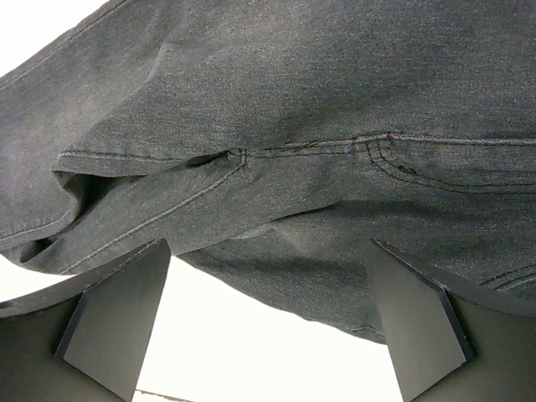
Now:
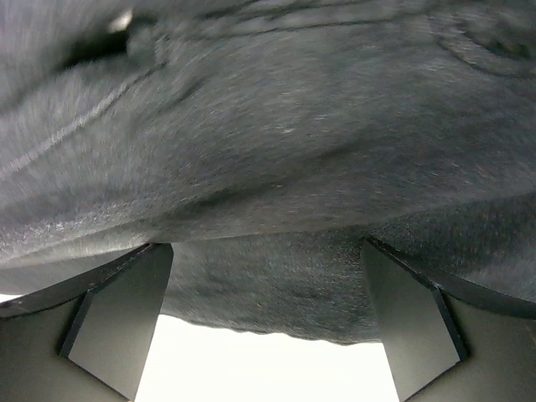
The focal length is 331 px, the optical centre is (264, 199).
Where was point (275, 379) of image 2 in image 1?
[259, 342]
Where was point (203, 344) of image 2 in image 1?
[216, 306]
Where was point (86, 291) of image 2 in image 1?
on the gripper
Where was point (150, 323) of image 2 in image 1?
on the gripper
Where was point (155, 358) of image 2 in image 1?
[181, 314]
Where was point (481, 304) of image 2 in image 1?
on the gripper
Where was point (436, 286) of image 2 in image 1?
on the gripper
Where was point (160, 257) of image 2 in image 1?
on the gripper
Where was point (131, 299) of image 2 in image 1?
on the gripper
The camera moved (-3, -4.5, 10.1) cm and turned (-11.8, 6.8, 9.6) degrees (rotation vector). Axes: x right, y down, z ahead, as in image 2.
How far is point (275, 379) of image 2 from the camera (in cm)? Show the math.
In image 1: (259, 342)
Lens distortion: small
Corrected for the turn = (259, 342) rotated by (11.8, -6.8, -9.6) degrees = (238, 270)
Parallax in y = 270 − 379 = -109 px
Pixels from centre = 270 − 199 = 71 px
Depth = (focal length × move down − pixels from centre × move ahead) ÷ parallax = (331 × (-4.5) − 71 × 10.1) ÷ (-109) = (-1489.5 − 717.1) ÷ (-109) = -2206.6 ÷ (-109) = 20.2 cm
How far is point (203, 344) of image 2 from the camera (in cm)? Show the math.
In image 1: (216, 306)
Lens distortion: small
Corrected for the turn = (216, 306) rotated by (11.8, -6.8, -9.6) degrees = (191, 246)
Parallax in y = 246 − 344 = -98 px
Pixels from centre = 246 − 199 = 47 px
Depth = (focal length × move down − pixels from centre × move ahead) ÷ parallax = (331 × (-4.5) − 47 × 10.1) ÷ (-98) = (-1489.5 − 474.7) ÷ (-98) = -1964.2 ÷ (-98) = 20.0 cm
